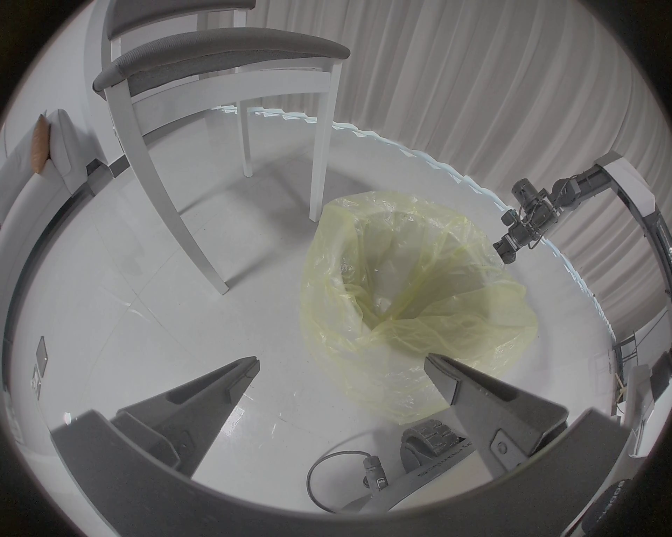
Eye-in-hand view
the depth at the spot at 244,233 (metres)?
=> 0.486 metres
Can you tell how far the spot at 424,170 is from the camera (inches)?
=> 37.4 inches
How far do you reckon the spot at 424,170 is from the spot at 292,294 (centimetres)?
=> 106.6 centimetres
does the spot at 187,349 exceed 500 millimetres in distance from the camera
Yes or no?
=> no
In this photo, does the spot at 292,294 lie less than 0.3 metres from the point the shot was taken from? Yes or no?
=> no
